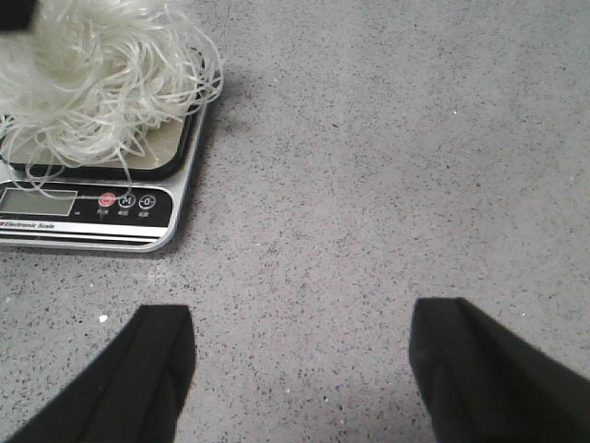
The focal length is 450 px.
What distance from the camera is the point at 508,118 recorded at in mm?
396

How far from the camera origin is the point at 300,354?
11.28 inches

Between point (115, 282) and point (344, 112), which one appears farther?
point (344, 112)

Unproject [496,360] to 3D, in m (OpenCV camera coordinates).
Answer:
(0.037, 0.027, 0.084)

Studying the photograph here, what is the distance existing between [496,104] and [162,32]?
28.8 cm

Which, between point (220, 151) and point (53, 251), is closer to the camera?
point (53, 251)

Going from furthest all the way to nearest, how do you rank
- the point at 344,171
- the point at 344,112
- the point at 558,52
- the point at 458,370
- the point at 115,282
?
the point at 558,52
the point at 344,112
the point at 344,171
the point at 115,282
the point at 458,370

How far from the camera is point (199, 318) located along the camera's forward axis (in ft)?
0.986

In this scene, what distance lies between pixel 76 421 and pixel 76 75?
1.013 feet

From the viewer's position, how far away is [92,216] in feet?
1.056

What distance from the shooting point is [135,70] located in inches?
13.17

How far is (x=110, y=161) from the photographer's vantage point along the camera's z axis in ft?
1.097

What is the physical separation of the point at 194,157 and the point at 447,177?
200mm

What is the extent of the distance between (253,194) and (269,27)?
21.4 cm

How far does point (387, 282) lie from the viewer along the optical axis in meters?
0.312

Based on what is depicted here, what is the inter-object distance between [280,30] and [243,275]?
0.911ft

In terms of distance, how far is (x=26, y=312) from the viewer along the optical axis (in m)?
0.306

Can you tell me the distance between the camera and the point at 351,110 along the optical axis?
1.331 feet

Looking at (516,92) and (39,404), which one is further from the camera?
(516,92)

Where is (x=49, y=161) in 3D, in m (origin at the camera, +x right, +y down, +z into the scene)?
(-0.177, -0.036, 0.334)

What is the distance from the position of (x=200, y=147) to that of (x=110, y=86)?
0.082 m

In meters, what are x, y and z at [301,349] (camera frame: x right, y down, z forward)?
(0.006, 0.088, 0.288)

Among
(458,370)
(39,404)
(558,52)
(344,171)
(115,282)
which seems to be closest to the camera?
(458,370)
